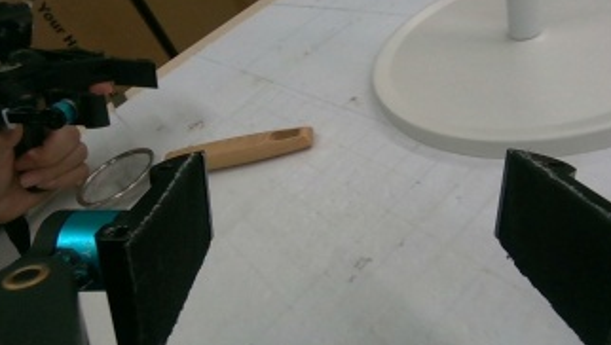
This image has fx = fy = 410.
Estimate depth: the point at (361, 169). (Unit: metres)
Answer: The depth is 0.25 m.
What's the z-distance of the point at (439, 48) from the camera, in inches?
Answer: Depth: 12 in.
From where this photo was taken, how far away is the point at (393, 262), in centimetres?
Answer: About 20 cm from the camera.
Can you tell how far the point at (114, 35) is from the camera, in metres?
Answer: 1.71 m from the camera.
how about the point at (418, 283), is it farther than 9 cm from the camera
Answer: Yes.
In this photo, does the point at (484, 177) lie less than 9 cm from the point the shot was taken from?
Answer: No.
